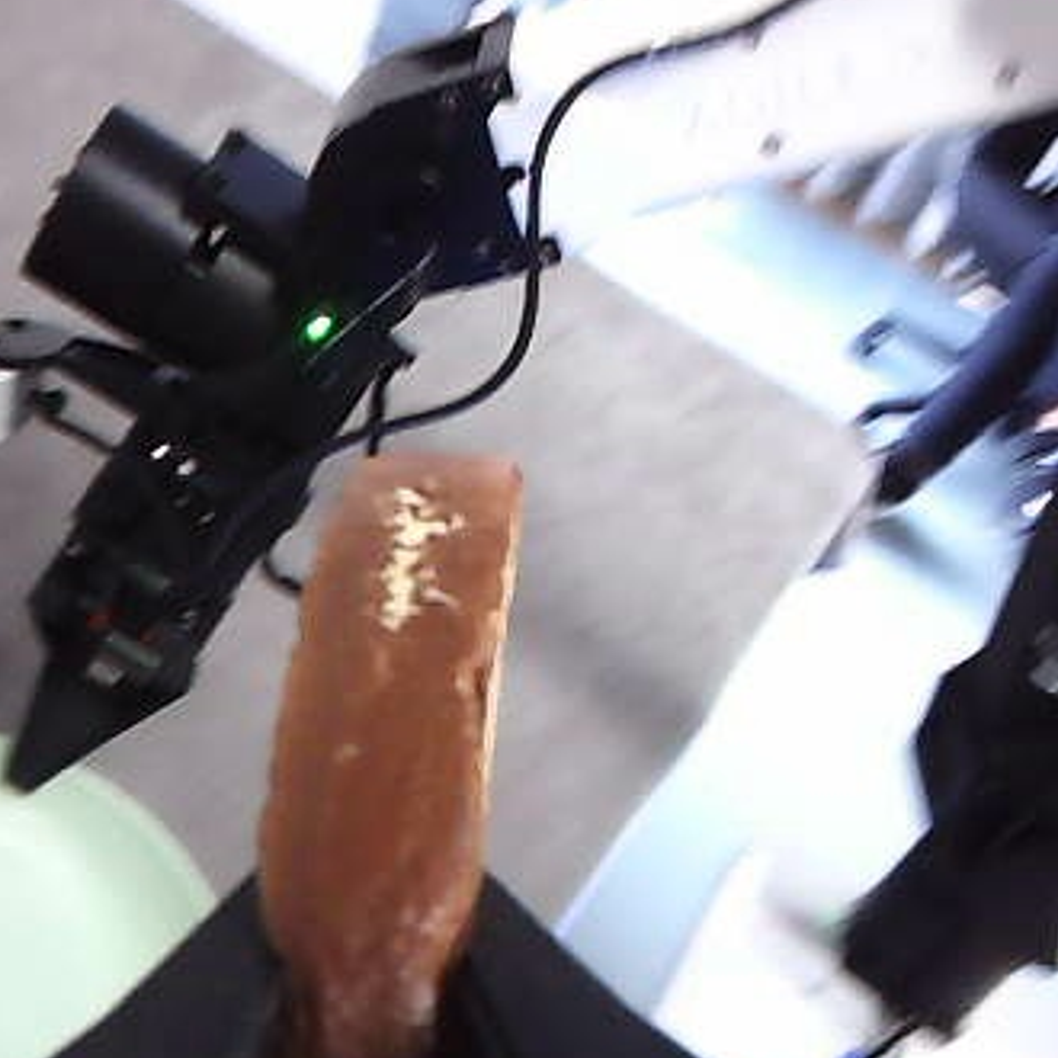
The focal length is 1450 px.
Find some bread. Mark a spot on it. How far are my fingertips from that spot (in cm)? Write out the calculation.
Where the fingertips would meet: pixel (365, 885), depth: about 13.3 cm
Bread: pixel (383, 751), depth: about 10.1 cm
Ahead = object depth - fingertip depth = 10.1 - 13.3 = -3.2 cm
Right of the fingertips: about 0.1 cm
Down from the fingertips: about -1.6 cm
Total distance = sqrt(ahead^2 + right^2 + down^2) = sqrt((-3.2)^2 + 0.1^2 + (-1.6)^2) = 3.6 cm
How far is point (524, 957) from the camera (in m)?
0.105
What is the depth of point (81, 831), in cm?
52.4
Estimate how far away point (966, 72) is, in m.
0.406
